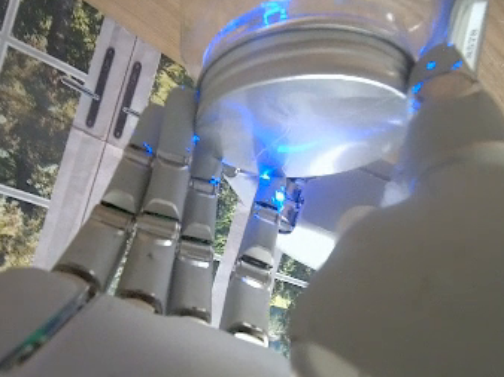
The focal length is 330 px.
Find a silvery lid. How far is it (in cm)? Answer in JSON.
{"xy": [301, 94], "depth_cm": 10.8}
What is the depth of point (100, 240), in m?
0.104
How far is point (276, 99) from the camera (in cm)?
11.1
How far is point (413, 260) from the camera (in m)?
0.057
